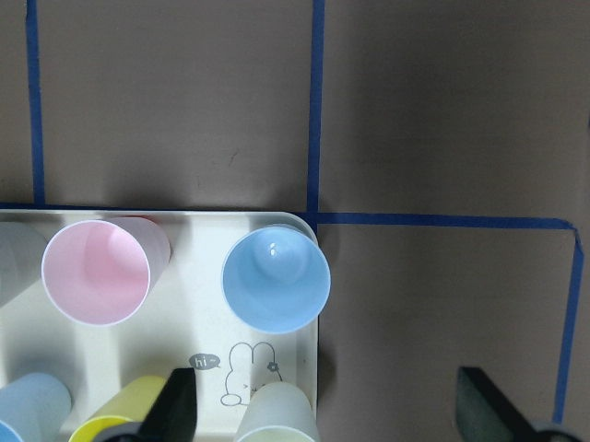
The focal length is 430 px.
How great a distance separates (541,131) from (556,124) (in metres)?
0.013

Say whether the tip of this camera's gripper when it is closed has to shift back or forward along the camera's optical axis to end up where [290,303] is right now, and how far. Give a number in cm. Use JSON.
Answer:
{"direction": "forward", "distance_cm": 18.4}

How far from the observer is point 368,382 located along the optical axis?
1.314 feet

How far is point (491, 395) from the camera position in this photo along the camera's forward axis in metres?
0.124

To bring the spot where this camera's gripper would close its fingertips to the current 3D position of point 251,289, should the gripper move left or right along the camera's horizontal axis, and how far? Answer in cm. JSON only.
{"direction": "left", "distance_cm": 5.0}

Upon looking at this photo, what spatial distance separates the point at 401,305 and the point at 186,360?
8.04 inches

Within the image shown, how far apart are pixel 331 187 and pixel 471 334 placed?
0.188 m

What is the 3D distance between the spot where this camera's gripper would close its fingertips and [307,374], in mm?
250

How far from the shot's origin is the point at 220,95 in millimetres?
362

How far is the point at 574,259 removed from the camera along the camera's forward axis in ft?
1.253

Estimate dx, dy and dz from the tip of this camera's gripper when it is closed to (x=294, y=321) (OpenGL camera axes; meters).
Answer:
(-0.014, -0.015, -0.153)

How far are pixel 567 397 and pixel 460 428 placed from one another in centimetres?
34.0

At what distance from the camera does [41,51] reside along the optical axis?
1.173 ft

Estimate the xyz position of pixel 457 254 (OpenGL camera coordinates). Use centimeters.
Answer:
(14.3, -2.8, -38.2)

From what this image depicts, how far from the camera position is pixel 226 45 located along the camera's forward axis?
0.356 m

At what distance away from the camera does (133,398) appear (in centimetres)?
34.5

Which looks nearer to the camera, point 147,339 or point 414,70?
point 414,70

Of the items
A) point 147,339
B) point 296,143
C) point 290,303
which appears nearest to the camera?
point 290,303

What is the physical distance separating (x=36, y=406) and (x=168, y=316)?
0.124 metres

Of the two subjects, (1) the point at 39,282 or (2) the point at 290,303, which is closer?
(2) the point at 290,303

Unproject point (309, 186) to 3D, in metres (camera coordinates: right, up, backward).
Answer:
(0.010, 0.032, -0.373)

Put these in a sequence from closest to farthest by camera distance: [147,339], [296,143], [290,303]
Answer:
[290,303]
[296,143]
[147,339]

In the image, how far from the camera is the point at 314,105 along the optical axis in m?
0.363

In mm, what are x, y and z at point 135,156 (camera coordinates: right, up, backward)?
(-139, 58, -370)

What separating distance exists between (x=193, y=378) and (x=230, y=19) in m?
0.306

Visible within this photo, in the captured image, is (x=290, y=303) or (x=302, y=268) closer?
(x=290, y=303)

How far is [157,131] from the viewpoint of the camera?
14.43 inches
